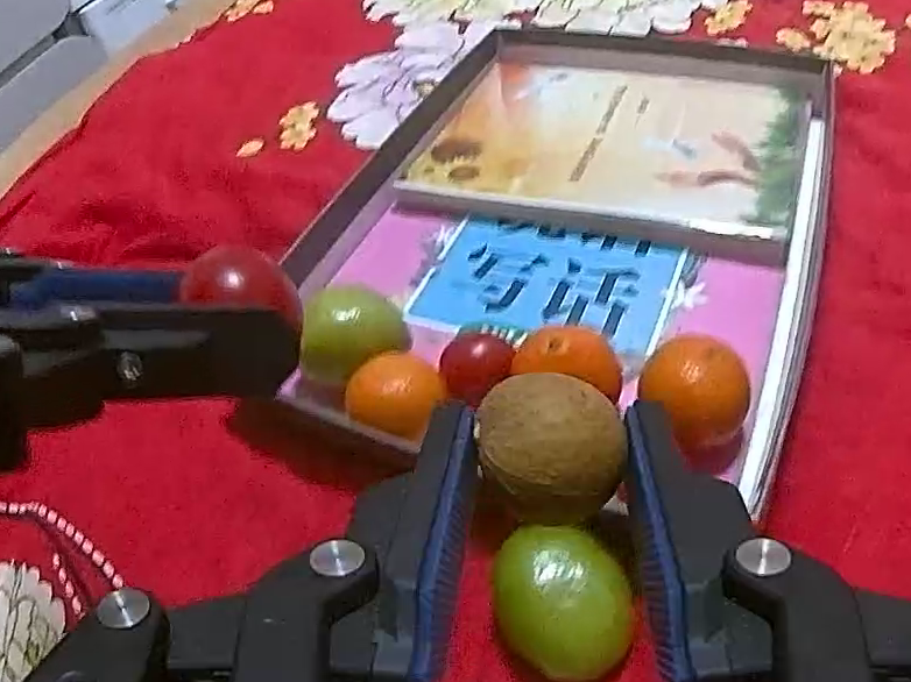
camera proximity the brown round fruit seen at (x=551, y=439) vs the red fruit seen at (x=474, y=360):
brown round fruit
